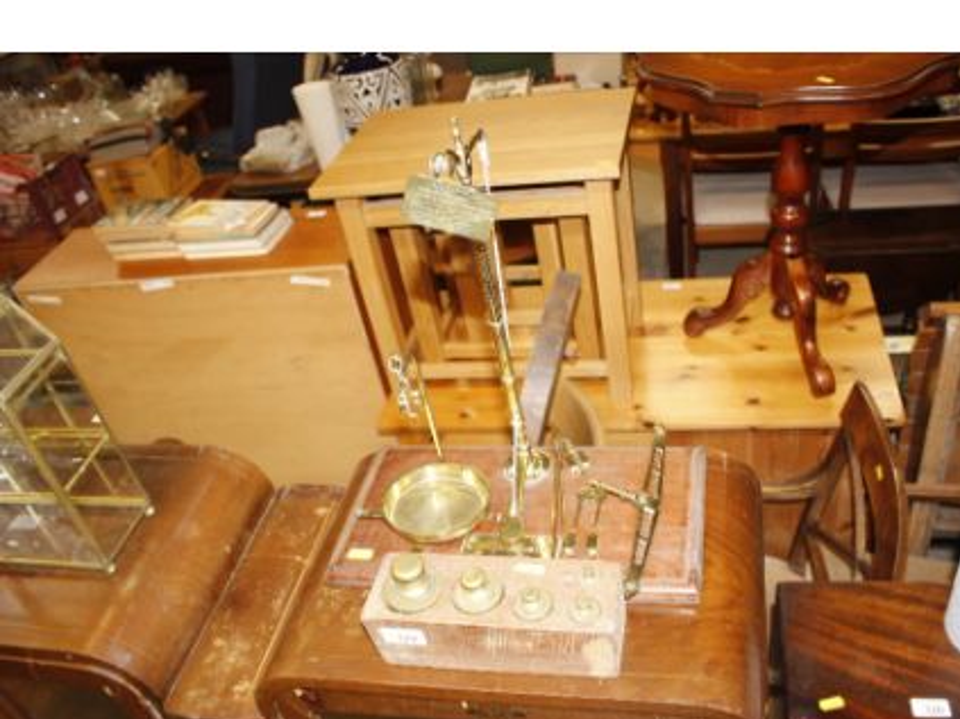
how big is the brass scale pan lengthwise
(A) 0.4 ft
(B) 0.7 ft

(A) 0.4 ft

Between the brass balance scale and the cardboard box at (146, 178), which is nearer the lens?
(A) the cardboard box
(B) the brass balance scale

(B) the brass balance scale

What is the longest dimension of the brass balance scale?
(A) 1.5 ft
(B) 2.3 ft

(A) 1.5 ft

